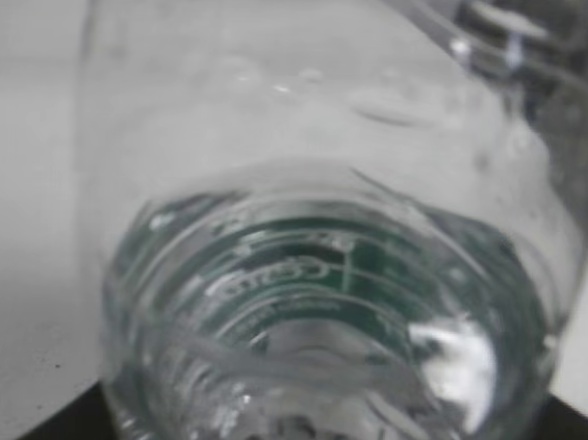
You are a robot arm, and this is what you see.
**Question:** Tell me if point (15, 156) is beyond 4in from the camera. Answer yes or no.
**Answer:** Yes

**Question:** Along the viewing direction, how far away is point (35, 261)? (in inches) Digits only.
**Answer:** 7.4

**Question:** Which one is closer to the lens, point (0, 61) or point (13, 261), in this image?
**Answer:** point (13, 261)

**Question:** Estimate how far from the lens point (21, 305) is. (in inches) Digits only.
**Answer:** 6.8

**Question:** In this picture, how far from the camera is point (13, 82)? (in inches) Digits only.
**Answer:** 10.2

